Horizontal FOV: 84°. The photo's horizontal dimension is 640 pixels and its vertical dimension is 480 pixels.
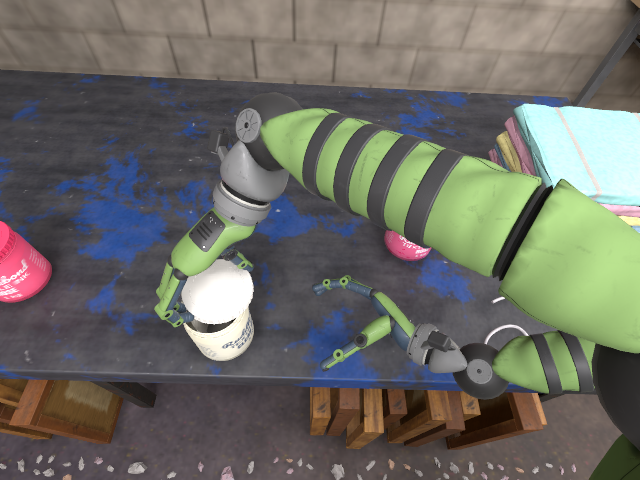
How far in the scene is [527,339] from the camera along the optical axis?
1.625 ft

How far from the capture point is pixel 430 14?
1608 mm

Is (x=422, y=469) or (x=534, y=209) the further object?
(x=422, y=469)

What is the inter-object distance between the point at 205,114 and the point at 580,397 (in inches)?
67.84

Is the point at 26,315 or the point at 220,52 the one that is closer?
the point at 26,315

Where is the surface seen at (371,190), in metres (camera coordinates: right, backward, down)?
(0.039, -0.275, -0.038)

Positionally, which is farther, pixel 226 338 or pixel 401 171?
pixel 226 338

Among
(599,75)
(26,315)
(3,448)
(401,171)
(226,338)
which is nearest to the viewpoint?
(401,171)

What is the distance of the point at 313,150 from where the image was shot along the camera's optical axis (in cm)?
30.3

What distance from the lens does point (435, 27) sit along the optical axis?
1652 mm

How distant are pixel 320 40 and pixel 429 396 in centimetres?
159.5

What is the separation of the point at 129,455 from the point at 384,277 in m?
1.150

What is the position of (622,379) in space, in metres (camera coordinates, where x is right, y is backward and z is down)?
(0.165, -0.195, 0.076)

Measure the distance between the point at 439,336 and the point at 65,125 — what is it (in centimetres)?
108.3

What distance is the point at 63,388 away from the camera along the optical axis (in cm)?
100.4

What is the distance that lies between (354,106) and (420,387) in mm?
800

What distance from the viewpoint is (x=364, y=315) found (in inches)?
27.52

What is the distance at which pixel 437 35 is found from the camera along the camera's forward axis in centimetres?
168.1

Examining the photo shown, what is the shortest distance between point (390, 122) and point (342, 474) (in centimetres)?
116.6

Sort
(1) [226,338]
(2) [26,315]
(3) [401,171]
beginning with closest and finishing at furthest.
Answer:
(3) [401,171], (1) [226,338], (2) [26,315]

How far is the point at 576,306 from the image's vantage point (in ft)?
0.663

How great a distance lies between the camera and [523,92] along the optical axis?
6.279 ft

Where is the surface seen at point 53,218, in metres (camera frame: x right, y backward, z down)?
(-0.594, -0.799, -0.048)
